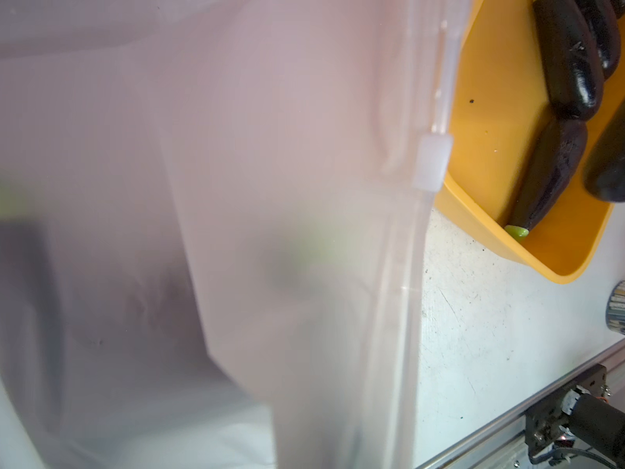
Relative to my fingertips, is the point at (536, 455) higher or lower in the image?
lower
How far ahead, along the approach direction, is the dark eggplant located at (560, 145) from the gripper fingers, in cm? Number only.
22.3
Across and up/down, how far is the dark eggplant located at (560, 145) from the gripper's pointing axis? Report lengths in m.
right: 0.252, then up: 0.038
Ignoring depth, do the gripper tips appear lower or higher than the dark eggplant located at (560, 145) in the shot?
lower
